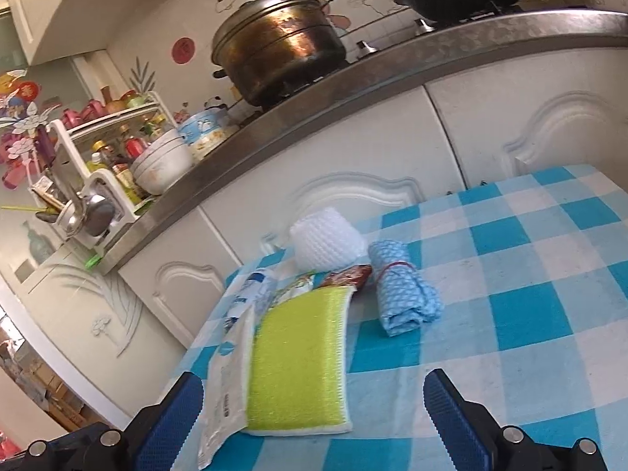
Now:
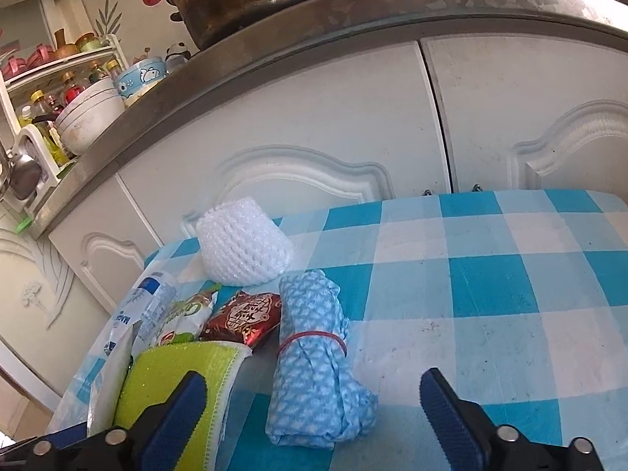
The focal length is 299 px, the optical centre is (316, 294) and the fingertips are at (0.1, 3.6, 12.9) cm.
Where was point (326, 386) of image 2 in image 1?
[412, 284]
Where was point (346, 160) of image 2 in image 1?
[389, 178]
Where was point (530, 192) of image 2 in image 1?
[521, 177]
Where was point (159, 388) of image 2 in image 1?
[294, 320]
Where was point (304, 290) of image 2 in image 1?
[386, 245]
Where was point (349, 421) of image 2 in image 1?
[429, 299]
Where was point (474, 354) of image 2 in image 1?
[495, 269]
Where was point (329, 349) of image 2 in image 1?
[408, 270]
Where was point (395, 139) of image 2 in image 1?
[420, 158]
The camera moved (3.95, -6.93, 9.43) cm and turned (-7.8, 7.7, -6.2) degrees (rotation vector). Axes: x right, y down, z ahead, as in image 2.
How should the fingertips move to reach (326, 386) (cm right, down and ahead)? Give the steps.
Same point in image 1: (412, 284)
Lens distortion: small
Corrected for the turn = (412, 284) rotated by (7.8, -7.7, 6.2) degrees = (373, 252)
Disparity in y = 252 - 386 = -134 px
Pixels from centre = 252 - 294 = -42 px
Depth = (focal length * move down - pixels from centre * move ahead) / disparity = (299 * (-6.93) - (-42) * 9.43) / (-134) = (-2072.07 - (-396.06)) / (-134) = -1676.01 / (-134) = 12.5 cm
Right of the camera ≈ 0.4 cm
Down from the camera ≈ 4.0 cm
Offset = (right, down, depth) - fingertips = (0.4, 4.0, 12.5) - (0.1, 3.6, 12.9) = (0.3, 0.4, -0.4) cm
Between the fingers? yes
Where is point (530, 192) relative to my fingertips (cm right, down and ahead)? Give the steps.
Same point in image 1: (521, 177)
Lens distortion: too large to triangulate
Depth ≈ 22.1 cm
Right of the camera ≈ 20.7 cm
Down from the camera ≈ -9.8 cm
Offset = (right, down, depth) - fingertips = (20.7, -9.8, 22.1) - (0.1, 3.6, 12.9) = (20.6, -13.4, 9.2) cm
Between the fingers? no
